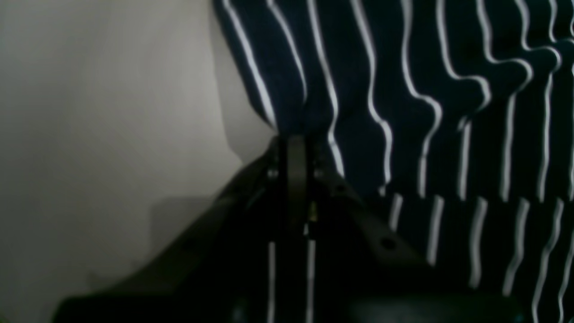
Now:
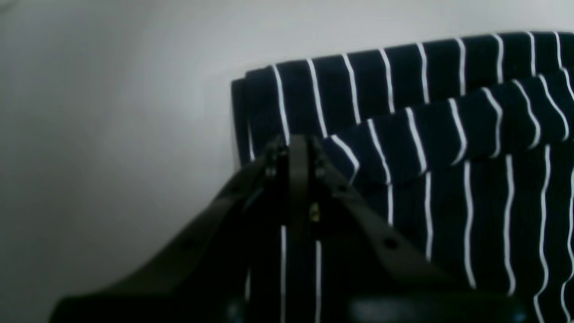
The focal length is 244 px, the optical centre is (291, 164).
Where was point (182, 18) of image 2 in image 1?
out of view
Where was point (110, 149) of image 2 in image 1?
[75, 131]
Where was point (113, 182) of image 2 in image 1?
[78, 173]
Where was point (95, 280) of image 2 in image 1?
[58, 285]
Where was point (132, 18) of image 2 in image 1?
out of view
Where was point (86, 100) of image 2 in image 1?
[42, 67]
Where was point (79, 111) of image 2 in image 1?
[34, 81]
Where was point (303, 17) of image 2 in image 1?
out of view
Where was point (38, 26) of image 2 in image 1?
out of view
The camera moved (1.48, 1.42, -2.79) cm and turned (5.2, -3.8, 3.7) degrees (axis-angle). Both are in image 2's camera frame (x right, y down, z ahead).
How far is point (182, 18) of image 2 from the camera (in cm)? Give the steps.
In image 1: out of view, so can't triangulate
Estimated depth ≈ 19.5 cm
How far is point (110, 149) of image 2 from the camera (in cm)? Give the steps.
In image 1: (75, 131)
Lens distortion: small
Corrected for the turn = (75, 131) rotated by (-5.2, 3.8, -3.7) degrees = (102, 167)
Disparity in y = 167 - 149 = 18 px
Pixels from centre = 167 - 164 = 3 px
Depth = (focal length · move down - pixels from centre · move ahead) / disparity = (244 · 1.42 - 3 · (-2.79)) / 18 = (346.48 - (-8.37)) / 18 = 354.85 / 18 = 19.7 cm
